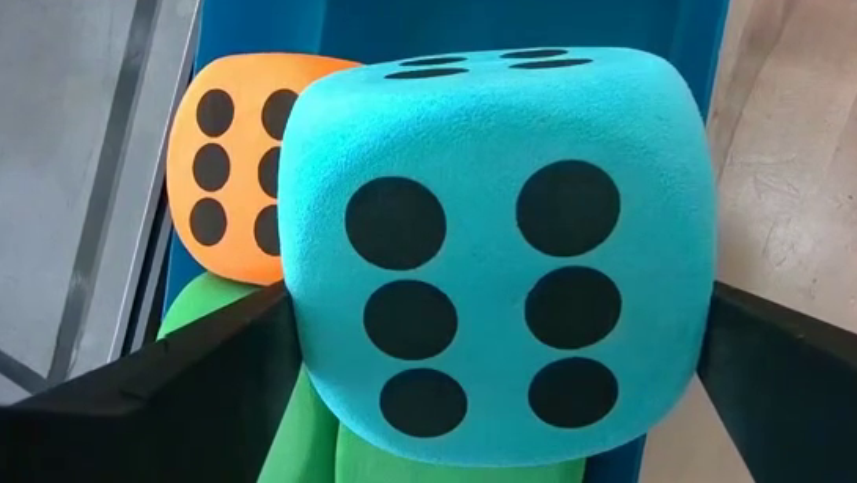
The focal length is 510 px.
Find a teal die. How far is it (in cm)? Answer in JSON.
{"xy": [497, 257], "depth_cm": 8.7}
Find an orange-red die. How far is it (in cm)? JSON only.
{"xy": [235, 161], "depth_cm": 17.3}
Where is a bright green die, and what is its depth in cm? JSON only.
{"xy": [203, 294], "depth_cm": 18.0}
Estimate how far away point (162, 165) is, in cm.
26.7
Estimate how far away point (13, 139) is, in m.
1.557
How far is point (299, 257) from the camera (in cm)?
9.0
